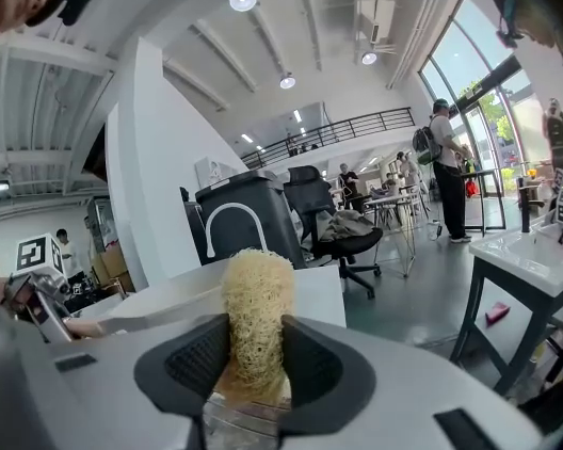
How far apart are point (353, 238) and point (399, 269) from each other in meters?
0.732

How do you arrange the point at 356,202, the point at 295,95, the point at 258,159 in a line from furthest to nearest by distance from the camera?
the point at 258,159 > the point at 295,95 > the point at 356,202

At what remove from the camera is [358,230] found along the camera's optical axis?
1246 mm

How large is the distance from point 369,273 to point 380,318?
2.128 feet

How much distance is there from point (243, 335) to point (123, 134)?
3.757 ft

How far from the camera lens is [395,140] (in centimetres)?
453.9

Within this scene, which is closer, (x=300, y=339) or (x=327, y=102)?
(x=300, y=339)

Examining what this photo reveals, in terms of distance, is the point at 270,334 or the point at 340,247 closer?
the point at 270,334

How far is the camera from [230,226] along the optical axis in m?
0.961

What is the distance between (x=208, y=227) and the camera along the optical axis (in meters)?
0.561

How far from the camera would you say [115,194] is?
109.1 cm

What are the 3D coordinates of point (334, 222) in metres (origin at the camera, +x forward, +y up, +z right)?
(1.362, 0.025, 0.449)

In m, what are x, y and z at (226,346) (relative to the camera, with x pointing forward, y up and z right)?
(0.081, -0.076, -0.032)

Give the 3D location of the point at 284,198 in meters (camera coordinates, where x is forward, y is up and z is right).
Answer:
(1.119, 0.182, 0.020)

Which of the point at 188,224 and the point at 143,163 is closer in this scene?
the point at 143,163

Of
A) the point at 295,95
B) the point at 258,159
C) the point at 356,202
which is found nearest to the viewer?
the point at 356,202

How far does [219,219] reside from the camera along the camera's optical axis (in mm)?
976

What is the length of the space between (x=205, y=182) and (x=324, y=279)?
6.726ft

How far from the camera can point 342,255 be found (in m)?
1.129

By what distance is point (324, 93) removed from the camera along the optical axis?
4747 mm

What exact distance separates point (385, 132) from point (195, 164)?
5826mm

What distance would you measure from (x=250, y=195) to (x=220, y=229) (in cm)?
29.4

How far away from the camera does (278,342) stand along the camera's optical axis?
8.2 cm
